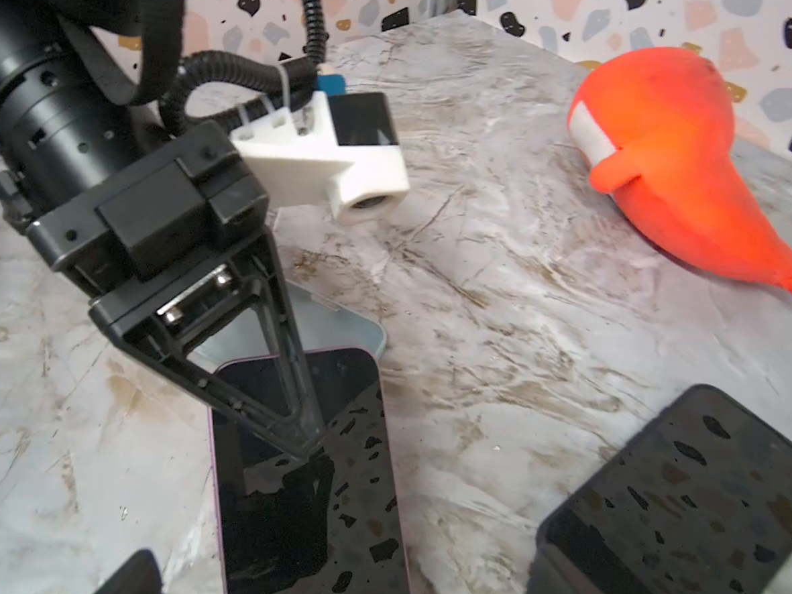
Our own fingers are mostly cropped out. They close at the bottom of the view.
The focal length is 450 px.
**Tell me the along-axis distance from the gripper's tips to the light blue-grey phone case seen at (340, 326). Report lengths in cm. Roughly is fine.**
21

